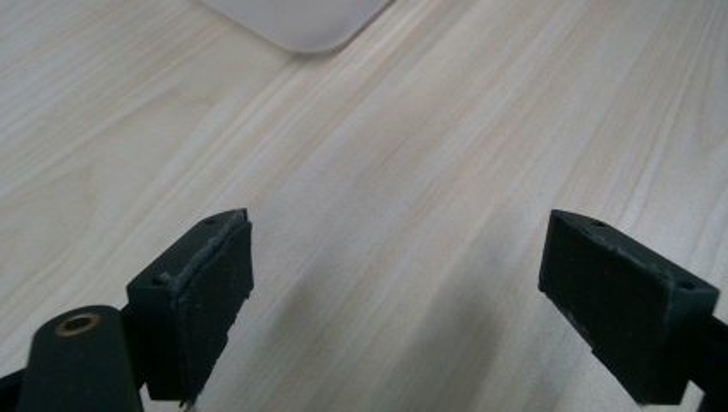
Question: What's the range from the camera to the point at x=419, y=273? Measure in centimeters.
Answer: 12.4 centimeters

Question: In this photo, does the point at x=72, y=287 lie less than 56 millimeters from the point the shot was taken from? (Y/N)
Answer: N

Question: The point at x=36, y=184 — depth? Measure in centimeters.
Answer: 14.0 centimeters

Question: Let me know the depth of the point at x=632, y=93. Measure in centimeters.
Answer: 15.3 centimeters

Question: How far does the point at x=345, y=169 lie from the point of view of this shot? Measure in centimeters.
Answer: 14.1 centimeters

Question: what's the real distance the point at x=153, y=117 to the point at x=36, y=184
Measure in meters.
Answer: 0.049 meters

